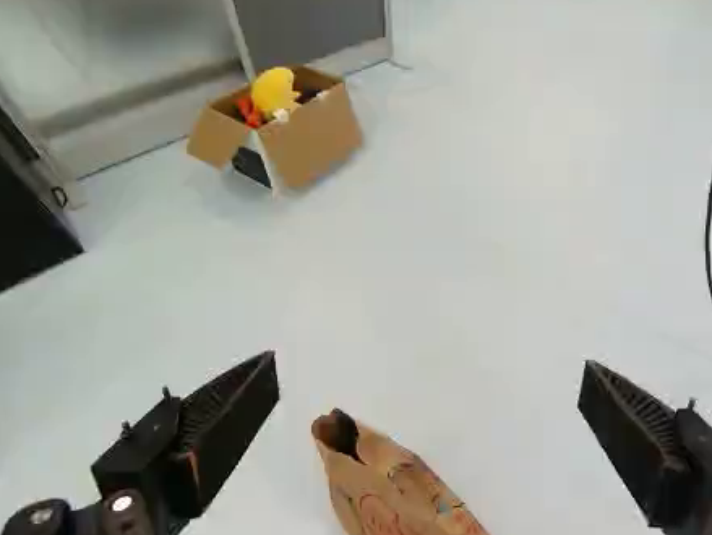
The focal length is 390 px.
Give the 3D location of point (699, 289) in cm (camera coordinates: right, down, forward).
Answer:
(113.3, 7.0, 110.0)

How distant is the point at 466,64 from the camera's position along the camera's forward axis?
2479mm

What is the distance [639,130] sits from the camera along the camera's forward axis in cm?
175.1

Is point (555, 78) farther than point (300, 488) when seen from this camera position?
Yes

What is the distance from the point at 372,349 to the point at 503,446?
1.497 ft

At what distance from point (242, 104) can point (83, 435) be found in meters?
1.20

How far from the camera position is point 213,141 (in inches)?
62.58

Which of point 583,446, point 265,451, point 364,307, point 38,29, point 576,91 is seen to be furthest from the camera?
point 576,91

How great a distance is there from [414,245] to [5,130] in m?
1.52

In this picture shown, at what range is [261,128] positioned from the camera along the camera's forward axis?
1.49 meters

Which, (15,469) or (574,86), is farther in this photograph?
(574,86)

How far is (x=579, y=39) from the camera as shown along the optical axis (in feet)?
8.55

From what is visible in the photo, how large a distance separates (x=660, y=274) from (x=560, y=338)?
1.555 feet

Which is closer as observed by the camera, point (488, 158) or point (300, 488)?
point (300, 488)

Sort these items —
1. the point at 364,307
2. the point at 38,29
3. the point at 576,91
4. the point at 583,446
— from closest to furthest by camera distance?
the point at 583,446, the point at 364,307, the point at 38,29, the point at 576,91

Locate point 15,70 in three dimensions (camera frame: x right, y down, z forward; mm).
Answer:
(-1217, -713, 1646)

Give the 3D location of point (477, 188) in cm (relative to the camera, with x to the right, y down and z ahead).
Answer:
(51.3, -33.6, 160.3)

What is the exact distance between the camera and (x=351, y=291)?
1.33m

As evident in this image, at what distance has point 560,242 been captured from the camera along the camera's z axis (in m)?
1.33

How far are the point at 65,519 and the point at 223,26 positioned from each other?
2.20 m

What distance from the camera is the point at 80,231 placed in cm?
173.7

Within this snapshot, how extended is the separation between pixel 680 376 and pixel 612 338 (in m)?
0.20

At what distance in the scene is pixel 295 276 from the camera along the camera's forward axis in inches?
55.59
